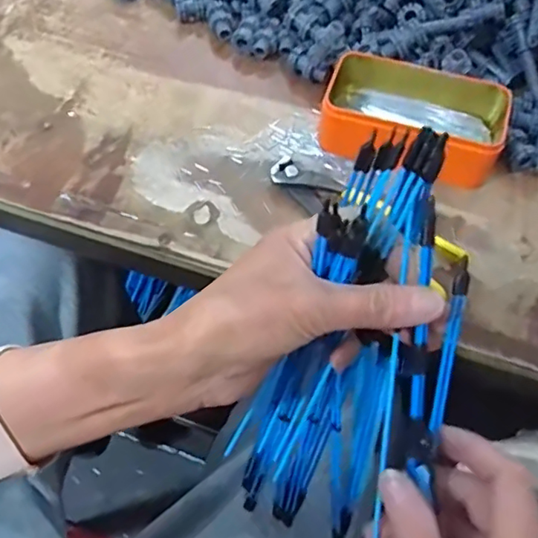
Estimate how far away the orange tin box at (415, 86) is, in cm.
46.0
